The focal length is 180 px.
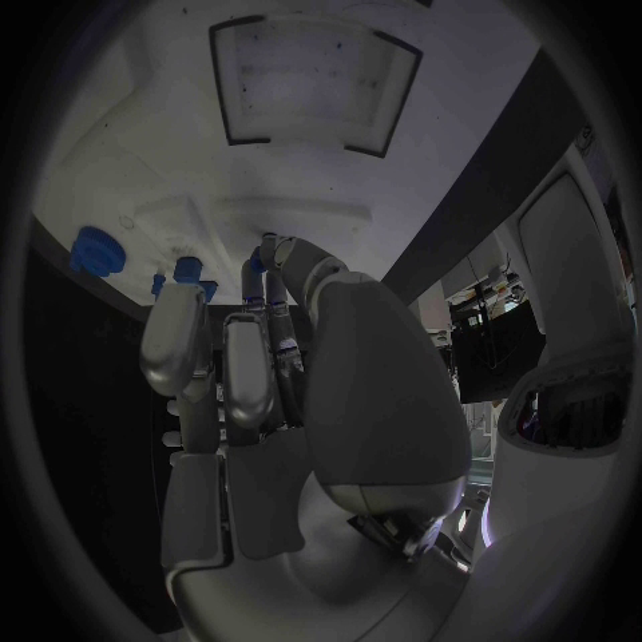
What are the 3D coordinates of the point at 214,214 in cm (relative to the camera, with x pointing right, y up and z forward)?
(-7.0, 5.8, 10.4)

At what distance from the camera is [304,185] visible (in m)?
0.098

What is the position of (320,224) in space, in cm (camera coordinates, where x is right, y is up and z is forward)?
(0.3, 5.3, 11.8)

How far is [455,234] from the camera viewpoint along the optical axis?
131mm

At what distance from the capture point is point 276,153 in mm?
79

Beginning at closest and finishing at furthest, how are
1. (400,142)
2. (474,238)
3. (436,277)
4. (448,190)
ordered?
1. (400,142)
2. (448,190)
3. (474,238)
4. (436,277)

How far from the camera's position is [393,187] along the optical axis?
0.098 meters

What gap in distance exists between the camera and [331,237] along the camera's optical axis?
0.131 m

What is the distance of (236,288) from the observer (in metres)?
0.195

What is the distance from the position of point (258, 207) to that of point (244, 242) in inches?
1.36

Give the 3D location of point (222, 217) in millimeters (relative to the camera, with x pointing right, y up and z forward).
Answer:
(-64, 56, 106)

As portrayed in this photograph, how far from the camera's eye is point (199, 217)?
10.4 cm

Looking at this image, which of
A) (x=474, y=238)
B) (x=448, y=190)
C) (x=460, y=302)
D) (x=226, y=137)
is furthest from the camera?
(x=460, y=302)

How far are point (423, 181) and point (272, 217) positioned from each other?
0.331 feet

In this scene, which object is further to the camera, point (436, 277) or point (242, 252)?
point (436, 277)

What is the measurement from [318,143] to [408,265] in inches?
6.06

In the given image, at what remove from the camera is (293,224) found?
11.6 centimetres

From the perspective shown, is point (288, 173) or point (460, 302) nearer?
point (288, 173)

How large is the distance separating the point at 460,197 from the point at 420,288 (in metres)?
0.142

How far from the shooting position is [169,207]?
3.50 inches

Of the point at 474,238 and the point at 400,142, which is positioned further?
the point at 474,238

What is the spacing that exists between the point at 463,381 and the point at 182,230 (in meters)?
1.277

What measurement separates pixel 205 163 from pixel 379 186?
0.104 m
